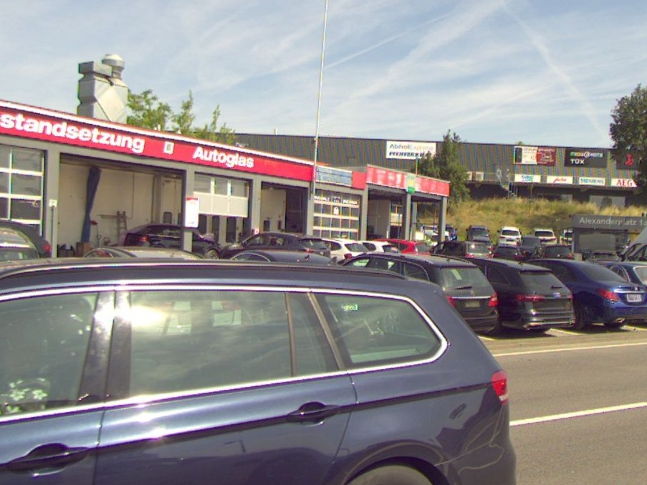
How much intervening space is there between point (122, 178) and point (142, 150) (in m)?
7.21

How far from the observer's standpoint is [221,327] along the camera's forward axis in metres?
3.06

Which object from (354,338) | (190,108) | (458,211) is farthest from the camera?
(458,211)

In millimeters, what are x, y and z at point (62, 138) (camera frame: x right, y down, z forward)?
(-7931, -3014, 21216)

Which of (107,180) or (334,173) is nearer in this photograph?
(107,180)

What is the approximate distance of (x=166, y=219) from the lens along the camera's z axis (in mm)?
27827

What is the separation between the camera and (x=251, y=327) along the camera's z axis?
296cm

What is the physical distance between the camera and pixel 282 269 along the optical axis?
9.33ft

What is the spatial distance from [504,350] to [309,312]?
40.9 inches

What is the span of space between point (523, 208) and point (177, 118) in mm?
41177

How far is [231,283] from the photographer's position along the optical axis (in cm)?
278

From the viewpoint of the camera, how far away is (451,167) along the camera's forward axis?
245ft

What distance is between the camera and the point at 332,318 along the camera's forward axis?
14.8 ft

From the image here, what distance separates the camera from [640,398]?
7599mm

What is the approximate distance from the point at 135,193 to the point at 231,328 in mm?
29327

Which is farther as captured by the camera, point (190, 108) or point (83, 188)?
point (190, 108)

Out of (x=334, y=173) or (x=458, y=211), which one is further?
(x=458, y=211)

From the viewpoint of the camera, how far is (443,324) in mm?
3328

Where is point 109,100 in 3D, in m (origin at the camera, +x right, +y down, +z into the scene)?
(-11.65, -7.39, 38.01)

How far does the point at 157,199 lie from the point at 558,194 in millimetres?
59172

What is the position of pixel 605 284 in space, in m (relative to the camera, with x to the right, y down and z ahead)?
(5.91, 0.85, 15.03)

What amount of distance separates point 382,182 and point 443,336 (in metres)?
34.3

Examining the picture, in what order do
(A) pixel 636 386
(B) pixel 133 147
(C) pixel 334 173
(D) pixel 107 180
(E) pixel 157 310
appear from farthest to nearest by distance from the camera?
(C) pixel 334 173 > (D) pixel 107 180 > (B) pixel 133 147 > (A) pixel 636 386 > (E) pixel 157 310
